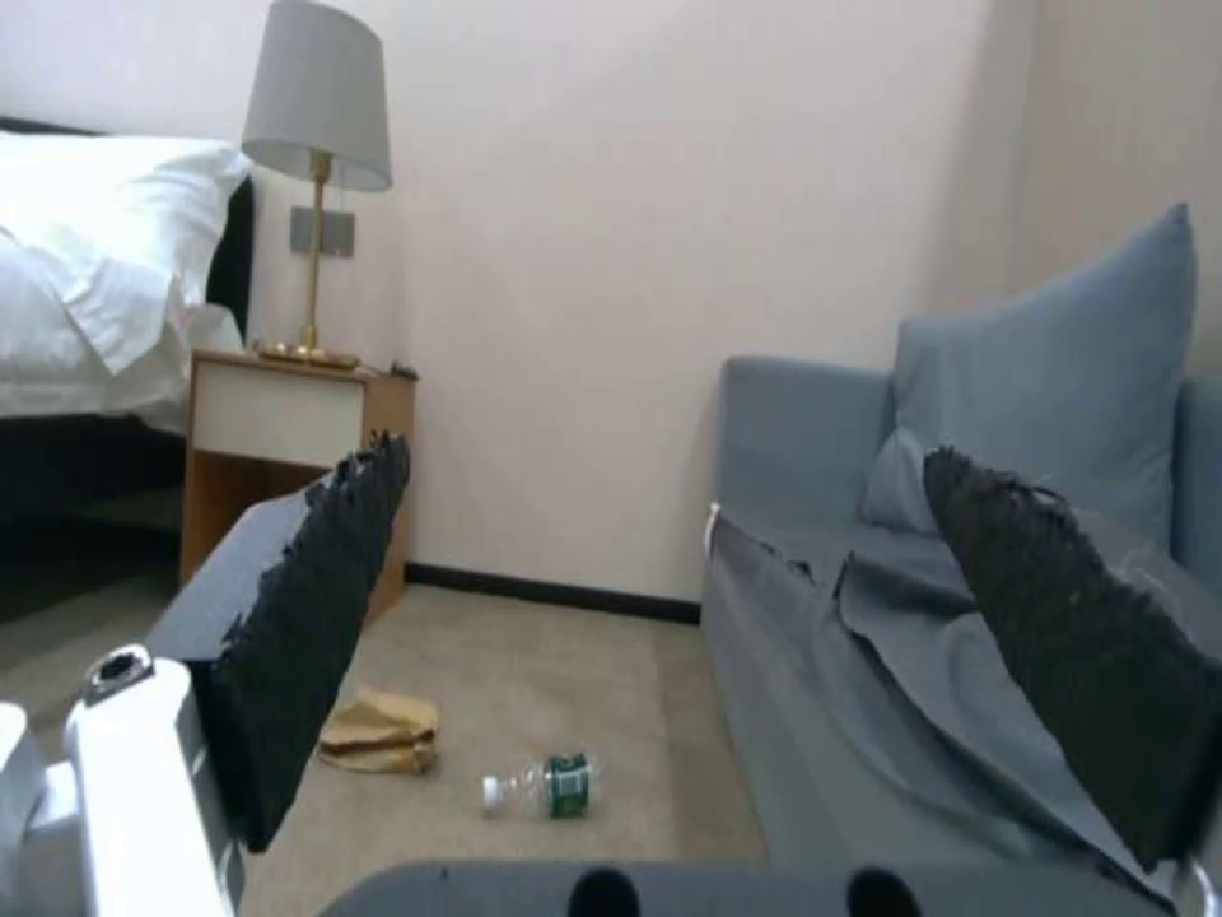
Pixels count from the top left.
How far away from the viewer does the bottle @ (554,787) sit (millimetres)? Roughly 888 millimetres.
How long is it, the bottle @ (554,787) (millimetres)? Roughly 164 millimetres.
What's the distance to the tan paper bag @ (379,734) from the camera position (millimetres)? Roughly 932 millimetres.
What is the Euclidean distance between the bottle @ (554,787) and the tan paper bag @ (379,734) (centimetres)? Roughly 27.5 centimetres.
